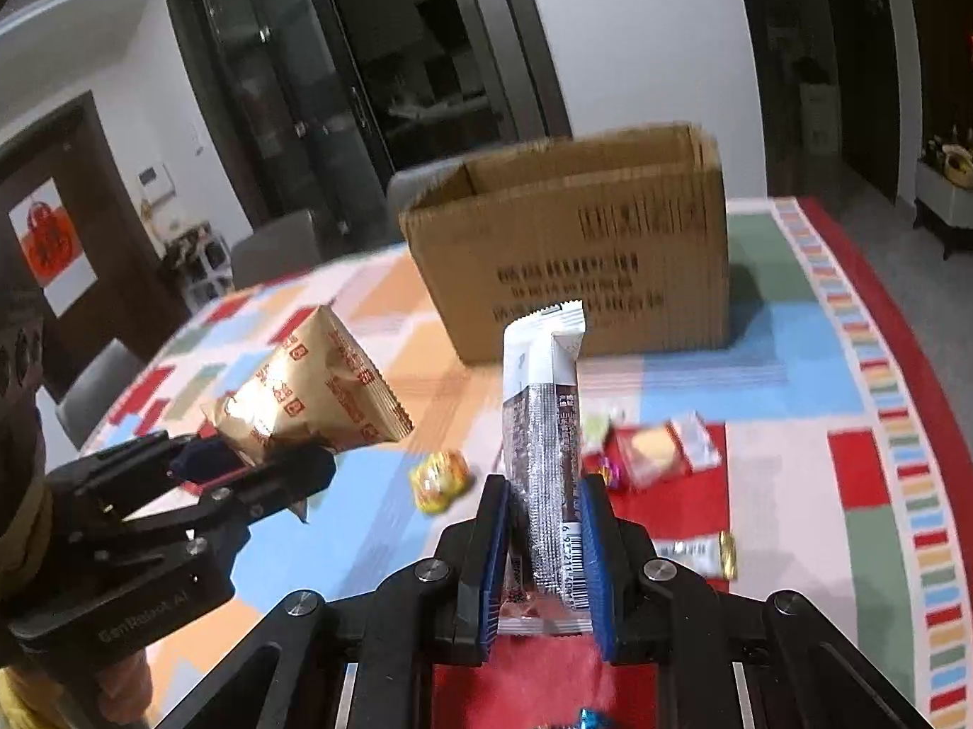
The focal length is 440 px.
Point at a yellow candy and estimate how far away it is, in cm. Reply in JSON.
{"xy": [440, 482], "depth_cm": 27.9}
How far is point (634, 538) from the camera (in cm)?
8.7
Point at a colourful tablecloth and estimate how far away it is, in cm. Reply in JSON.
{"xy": [785, 378], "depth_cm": 28.7}
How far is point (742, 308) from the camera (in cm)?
36.0
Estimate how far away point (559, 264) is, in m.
0.301
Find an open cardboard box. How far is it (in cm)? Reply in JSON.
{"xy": [573, 250], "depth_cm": 29.1}
